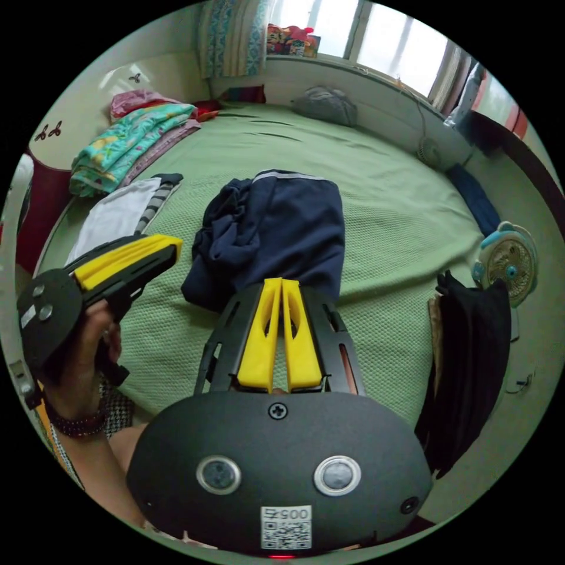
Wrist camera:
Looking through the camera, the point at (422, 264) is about 11.3 inches away.
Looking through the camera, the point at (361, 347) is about 9.3 inches away.
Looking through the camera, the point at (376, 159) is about 20.3 inches away.
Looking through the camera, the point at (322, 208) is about 11.4 inches away.
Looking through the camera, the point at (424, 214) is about 15.3 inches away.
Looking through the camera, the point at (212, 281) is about 8.3 inches away.
